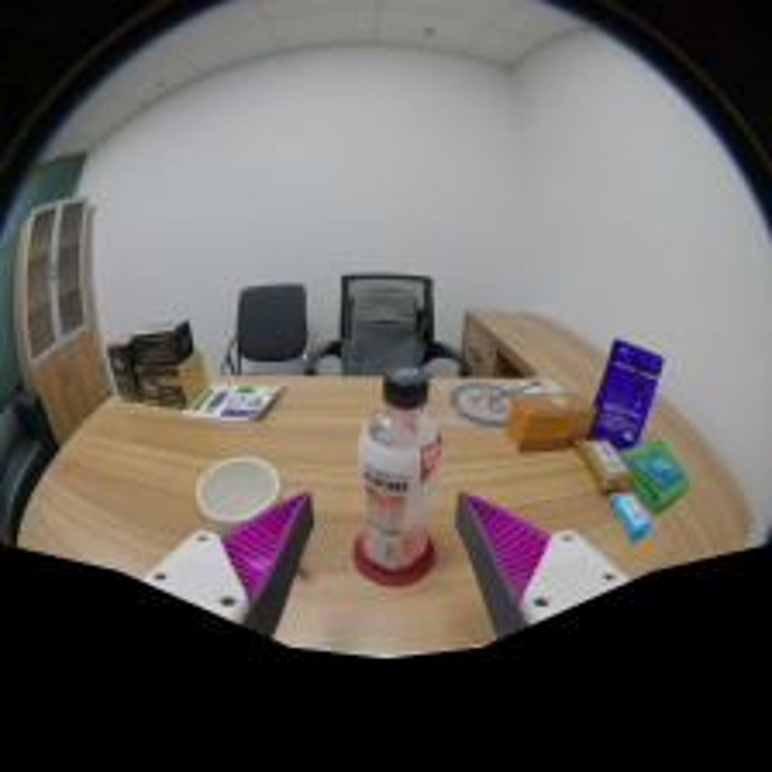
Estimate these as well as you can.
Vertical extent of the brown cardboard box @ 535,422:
76mm.
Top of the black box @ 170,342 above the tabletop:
172mm.
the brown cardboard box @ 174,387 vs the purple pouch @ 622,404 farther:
The brown cardboard box.
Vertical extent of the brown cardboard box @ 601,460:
34mm.
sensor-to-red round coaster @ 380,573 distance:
265mm.
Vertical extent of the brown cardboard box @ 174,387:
85mm.
